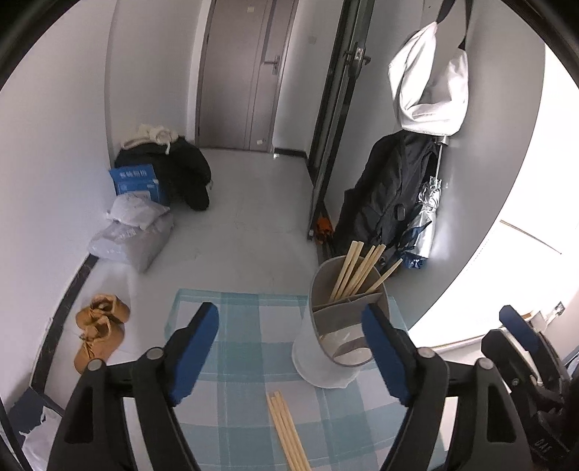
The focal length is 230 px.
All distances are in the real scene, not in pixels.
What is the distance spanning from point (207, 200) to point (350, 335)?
1242 mm

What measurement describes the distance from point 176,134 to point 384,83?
112.3 cm

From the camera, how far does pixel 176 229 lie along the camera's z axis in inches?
45.93

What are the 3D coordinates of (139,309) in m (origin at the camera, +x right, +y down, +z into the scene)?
(-0.606, 0.289, 0.741)

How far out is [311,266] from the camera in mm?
1125

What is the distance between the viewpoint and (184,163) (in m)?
1.118

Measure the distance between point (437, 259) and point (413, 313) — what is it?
167 millimetres

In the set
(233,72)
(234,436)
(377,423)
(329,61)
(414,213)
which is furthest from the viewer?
(233,72)

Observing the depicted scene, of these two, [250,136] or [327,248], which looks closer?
[327,248]

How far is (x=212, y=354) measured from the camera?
0.307 metres

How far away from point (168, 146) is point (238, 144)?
1424 mm

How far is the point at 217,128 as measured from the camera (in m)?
2.209

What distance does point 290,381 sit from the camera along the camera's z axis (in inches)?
11.60

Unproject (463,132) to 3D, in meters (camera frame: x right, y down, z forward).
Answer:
(0.402, -0.247, 0.379)

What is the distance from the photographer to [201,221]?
4.129 feet

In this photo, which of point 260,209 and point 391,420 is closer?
point 391,420

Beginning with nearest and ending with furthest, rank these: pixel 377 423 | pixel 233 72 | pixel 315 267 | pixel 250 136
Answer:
pixel 377 423
pixel 315 267
pixel 233 72
pixel 250 136

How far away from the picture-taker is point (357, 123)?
0.934m

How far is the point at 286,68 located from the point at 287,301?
2292mm

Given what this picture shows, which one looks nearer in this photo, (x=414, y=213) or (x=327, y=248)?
(x=414, y=213)

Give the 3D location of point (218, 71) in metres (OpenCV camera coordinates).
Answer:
(-0.711, -1.675, 1.810)

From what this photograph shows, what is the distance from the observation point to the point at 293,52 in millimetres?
1734

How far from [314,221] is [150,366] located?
1166 millimetres
